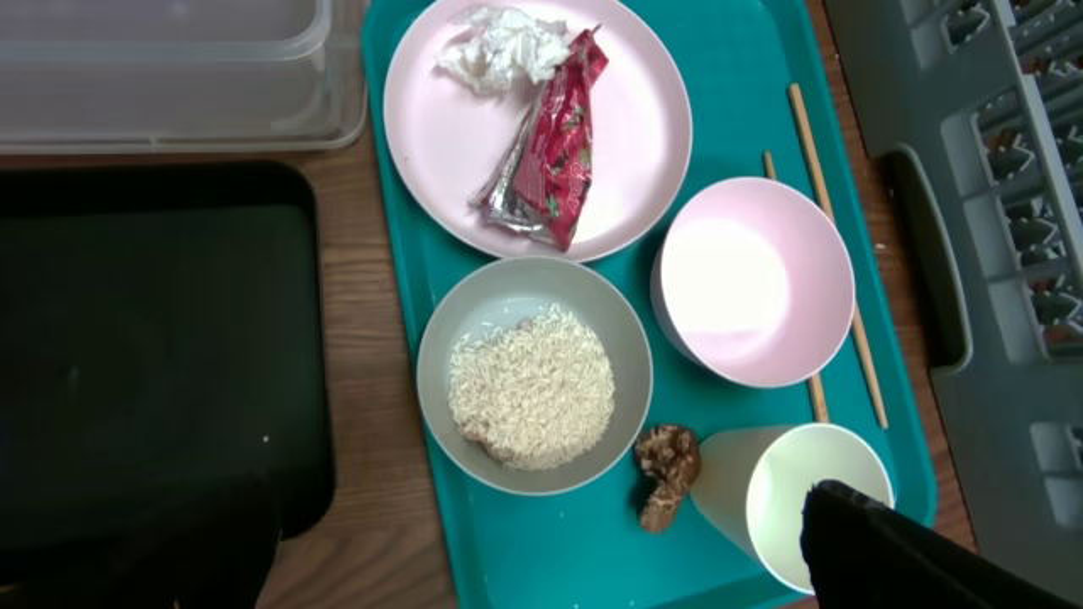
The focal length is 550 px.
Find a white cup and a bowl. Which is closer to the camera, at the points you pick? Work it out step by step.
White cup: pixel (738, 504), depth ≈ 25.5 cm
Bowl: pixel (513, 288), depth ≈ 31.2 cm
Compare the depths: 25.5 < 31.2
Answer: white cup
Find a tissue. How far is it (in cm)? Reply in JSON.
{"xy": [513, 48], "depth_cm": 31.9}
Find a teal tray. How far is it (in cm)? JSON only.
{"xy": [547, 552], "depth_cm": 31.0}
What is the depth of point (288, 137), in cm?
31.6
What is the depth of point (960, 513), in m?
0.364
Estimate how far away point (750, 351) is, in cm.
34.2
